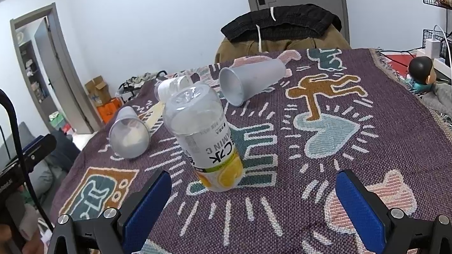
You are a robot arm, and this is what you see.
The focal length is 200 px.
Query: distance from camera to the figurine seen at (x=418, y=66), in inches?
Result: 10.8 inches
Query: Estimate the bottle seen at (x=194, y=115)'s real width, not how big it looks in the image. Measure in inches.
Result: 2.2 inches
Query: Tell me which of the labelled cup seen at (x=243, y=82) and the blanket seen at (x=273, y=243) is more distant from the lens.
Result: the labelled cup
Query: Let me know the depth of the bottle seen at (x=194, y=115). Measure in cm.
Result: 18.2 centimeters
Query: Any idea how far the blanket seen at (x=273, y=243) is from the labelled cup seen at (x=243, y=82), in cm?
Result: 28.2 centimeters
